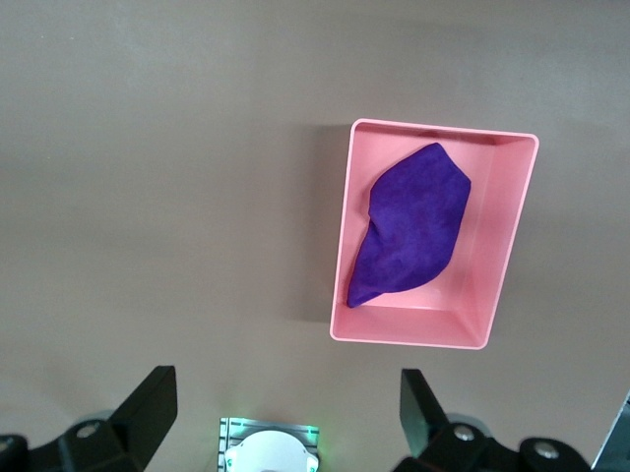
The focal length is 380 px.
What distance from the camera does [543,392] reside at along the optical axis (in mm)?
721

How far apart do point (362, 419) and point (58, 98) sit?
2.485 feet

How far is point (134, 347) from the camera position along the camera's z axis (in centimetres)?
69.3

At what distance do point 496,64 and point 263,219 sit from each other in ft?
1.361

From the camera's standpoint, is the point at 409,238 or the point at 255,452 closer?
the point at 409,238

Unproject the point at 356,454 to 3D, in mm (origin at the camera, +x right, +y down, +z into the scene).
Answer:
(80, 444, 772)

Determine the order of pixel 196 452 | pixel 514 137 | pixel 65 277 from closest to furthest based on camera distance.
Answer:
pixel 514 137 → pixel 65 277 → pixel 196 452

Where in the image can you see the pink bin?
(340, 256)

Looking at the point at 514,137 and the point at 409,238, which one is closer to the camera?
the point at 514,137

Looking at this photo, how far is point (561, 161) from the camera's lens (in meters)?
0.584

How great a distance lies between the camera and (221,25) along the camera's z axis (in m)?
0.527

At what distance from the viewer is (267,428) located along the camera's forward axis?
75.1 cm

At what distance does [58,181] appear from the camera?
0.596 meters

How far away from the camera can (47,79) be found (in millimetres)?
549

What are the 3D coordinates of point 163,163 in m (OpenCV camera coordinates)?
(-0.237, -0.114, 0.587)

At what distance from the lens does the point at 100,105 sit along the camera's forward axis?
1.838 feet

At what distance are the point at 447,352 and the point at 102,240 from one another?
0.631m

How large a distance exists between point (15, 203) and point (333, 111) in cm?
52.8
